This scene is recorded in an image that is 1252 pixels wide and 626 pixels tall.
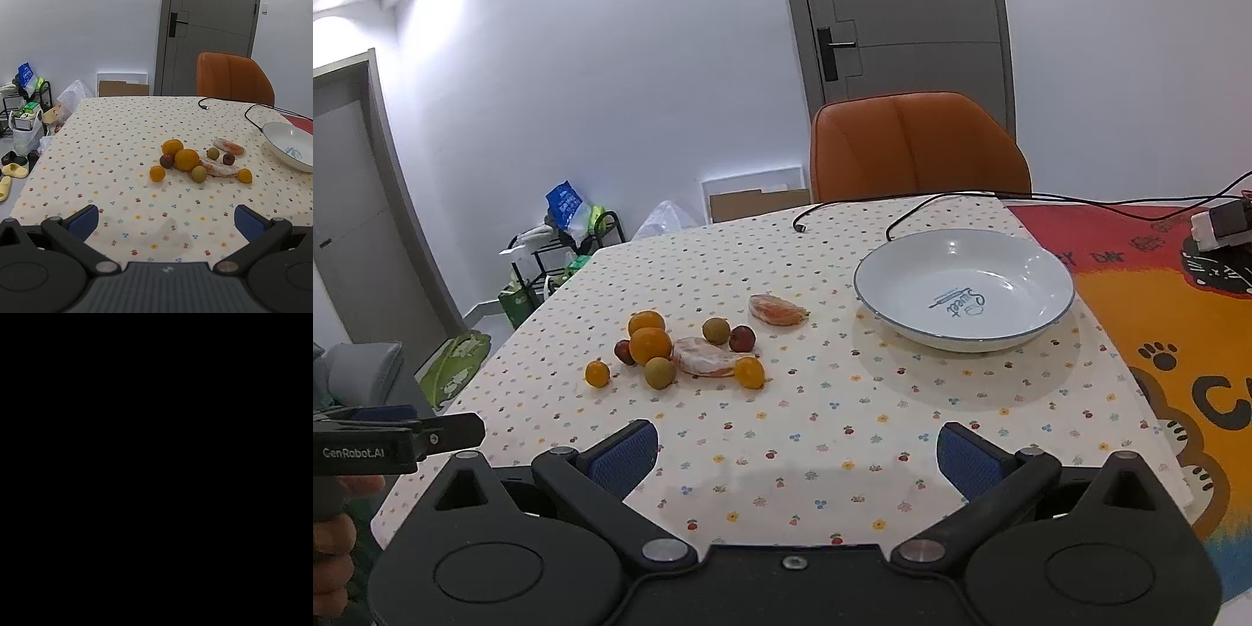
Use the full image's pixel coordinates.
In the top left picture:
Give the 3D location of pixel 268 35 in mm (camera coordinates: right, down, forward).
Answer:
(898, -1002, 1291)

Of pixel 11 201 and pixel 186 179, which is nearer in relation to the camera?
pixel 186 179

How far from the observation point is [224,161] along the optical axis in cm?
36.3

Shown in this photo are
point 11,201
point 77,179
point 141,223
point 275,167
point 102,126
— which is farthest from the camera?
point 11,201

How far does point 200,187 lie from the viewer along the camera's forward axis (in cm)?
31.9

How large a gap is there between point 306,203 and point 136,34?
66.06 inches

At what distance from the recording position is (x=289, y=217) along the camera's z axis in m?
0.265

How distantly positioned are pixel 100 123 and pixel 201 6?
154.7cm

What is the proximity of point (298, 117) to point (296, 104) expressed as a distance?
2.030 ft

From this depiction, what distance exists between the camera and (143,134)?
17.41 inches

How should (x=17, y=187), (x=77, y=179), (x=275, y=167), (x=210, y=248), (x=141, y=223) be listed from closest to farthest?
1. (x=210, y=248)
2. (x=141, y=223)
3. (x=77, y=179)
4. (x=275, y=167)
5. (x=17, y=187)

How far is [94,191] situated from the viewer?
0.296 metres

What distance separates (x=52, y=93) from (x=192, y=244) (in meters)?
1.907

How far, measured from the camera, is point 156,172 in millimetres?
316

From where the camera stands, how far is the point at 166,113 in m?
0.539

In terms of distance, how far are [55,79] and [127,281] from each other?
195.3cm

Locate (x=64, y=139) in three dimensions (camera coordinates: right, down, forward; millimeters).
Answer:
(-197, -37, 408)

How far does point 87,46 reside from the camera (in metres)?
1.497

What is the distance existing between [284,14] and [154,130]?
1.476 m

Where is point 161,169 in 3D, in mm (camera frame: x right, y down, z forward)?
(8, 19, 320)

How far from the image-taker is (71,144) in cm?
39.1

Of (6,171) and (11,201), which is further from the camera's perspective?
(6,171)

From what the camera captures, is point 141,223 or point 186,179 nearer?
point 141,223
